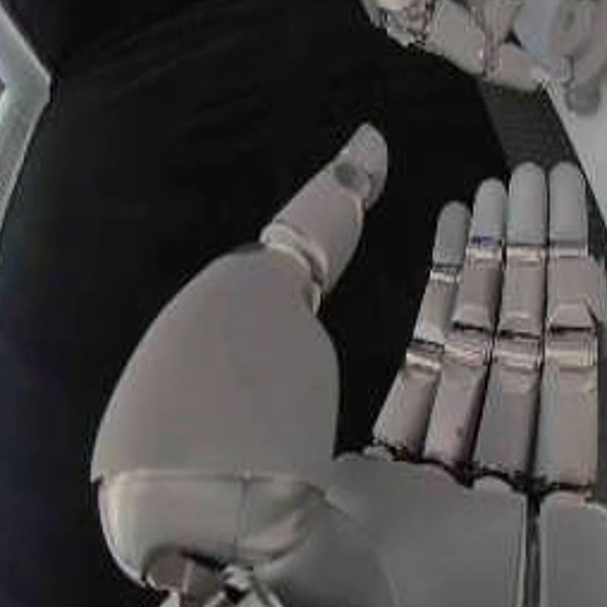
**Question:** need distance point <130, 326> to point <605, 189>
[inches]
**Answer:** 36.7

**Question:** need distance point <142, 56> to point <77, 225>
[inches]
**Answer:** 26.7

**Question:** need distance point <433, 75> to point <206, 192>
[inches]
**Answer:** 27.7

